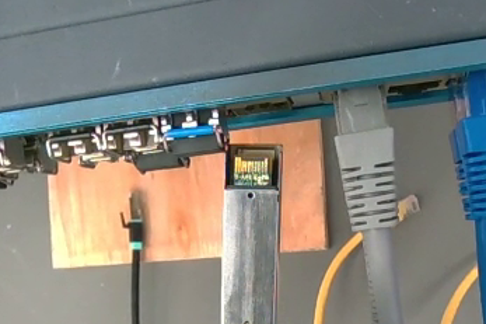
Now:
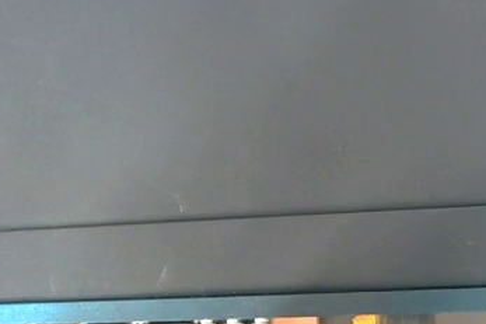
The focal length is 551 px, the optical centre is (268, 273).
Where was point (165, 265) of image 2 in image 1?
[118, 60]
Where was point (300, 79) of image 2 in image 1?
out of view
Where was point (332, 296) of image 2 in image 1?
[277, 73]
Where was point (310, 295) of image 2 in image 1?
[256, 74]
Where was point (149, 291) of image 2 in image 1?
[104, 87]
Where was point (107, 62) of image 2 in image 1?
out of view
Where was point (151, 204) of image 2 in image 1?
[101, 1]
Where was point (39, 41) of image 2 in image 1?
out of view
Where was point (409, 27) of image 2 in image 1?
out of view
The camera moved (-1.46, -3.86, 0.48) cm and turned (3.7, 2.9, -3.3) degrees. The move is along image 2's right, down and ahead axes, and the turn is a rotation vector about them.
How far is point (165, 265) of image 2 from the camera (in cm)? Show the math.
Match in image 1: (118, 60)
Lens distortion: small
Without the rotation = (118, 60) rotated by (-3.7, -2.9, 3.3) degrees = (103, 88)
Disparity in y = 88 − 265 = -177 px
Pixels from centre = 88 − 273 = -185 px
Depth = (focal length × move down − pixels from centre × move ahead) ÷ disparity = (551 × (-3.86) − (-185) × 0.48) ÷ (-177) = (-2126.86 − (-88.8)) ÷ (-177) = -2038.06 ÷ (-177) = 11.5 cm
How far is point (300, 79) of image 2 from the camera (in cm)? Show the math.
Match in image 1: out of view, so can't triangulate
Depth by eye ≈ 10.9 cm
